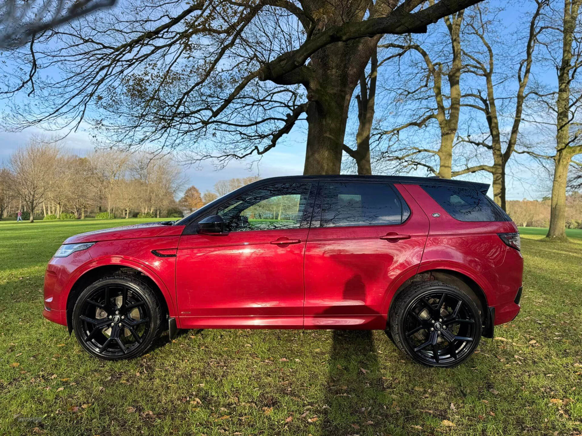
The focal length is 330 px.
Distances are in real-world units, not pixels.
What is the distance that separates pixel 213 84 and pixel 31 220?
41.5 metres

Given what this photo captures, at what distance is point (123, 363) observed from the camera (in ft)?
10.5

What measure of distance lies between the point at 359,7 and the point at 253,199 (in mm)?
5729

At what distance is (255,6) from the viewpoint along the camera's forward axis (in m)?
6.45

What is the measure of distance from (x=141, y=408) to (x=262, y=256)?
1.54 meters

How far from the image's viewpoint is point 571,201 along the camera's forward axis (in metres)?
47.7

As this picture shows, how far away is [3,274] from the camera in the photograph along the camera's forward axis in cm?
744

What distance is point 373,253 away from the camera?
3125mm

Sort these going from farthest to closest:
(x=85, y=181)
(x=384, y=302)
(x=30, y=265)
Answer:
(x=85, y=181) > (x=30, y=265) > (x=384, y=302)

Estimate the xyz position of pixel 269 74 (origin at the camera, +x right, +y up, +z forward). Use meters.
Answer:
(-0.46, 3.06, 6.97)

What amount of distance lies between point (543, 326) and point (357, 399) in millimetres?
3332

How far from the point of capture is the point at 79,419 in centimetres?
240

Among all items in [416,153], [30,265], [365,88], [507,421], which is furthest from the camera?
[416,153]

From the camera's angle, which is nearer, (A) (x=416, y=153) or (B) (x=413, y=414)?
(B) (x=413, y=414)

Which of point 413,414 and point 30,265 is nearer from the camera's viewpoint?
point 413,414

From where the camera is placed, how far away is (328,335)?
3.94 meters

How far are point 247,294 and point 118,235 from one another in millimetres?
1445

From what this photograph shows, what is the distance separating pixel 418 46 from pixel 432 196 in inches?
633

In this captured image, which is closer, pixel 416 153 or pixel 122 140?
pixel 122 140

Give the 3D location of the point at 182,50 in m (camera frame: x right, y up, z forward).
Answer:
(-2.62, 4.05, 7.92)

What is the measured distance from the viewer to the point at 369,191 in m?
3.40

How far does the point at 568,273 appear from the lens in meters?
8.44

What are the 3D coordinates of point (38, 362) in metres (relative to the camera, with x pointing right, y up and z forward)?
(-2.48, -1.42, 3.21)
